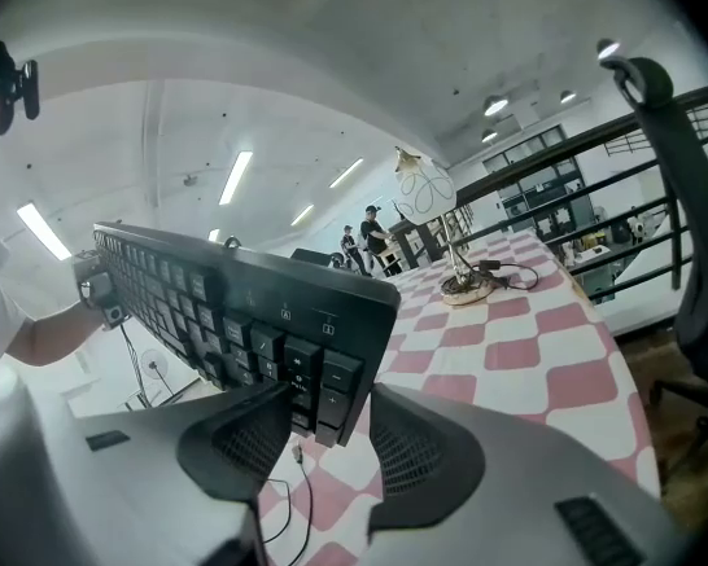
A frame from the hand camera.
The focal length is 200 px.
**what is distance of the spot at 353,206 to the camera
Options: 391.8 in | 655.5 in | 234.2 in | 1096.8 in**
234.2 in

**Compared with the spot at 241,130, is the spot at 344,206 closer to the camera?
Options: No | Yes**
No

**How far back from the spot at 406,169 is the spot at 512,260 along the optical axis?
Options: 2.0 in | 9.6 in | 4.4 in**
4.4 in

**dist the spot at 241,130 to the spot at 454,191?
Options: 305.5 in | 149.4 in**
149.4 in

**Give me the depth of the spot at 454,191.
Options: 14.9 in | 31.1 in | 7.1 in | 3.4 in**
14.9 in

**How long would a straight line from the spot at 353,206 to the spot at 406,169 be?
Options: 442.5 in | 234.2 in**
234.2 in

